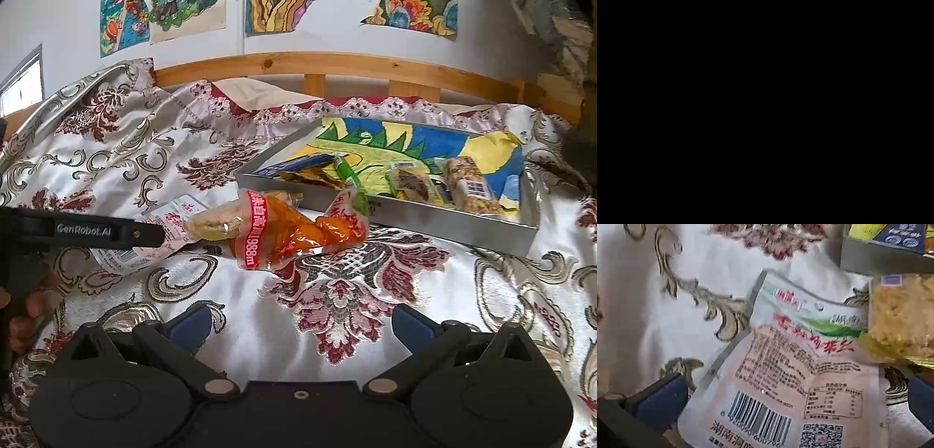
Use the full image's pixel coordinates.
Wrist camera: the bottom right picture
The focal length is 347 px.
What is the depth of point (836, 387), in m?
0.185
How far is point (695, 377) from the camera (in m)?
0.172
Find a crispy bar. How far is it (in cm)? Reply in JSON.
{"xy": [923, 321], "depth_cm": 19.8}
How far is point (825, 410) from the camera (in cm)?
17.1
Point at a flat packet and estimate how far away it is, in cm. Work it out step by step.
Position in the image: (790, 383)
Opposite edges: (718, 357), (886, 427)
Apparent size = √((886 − 718)² + (427 − 357)²) = 182 px
Actual size ≈ 9.1 cm
Depth = focal length × actual size / apparent size = 347 × 9.1 / 182 = 17.3 cm
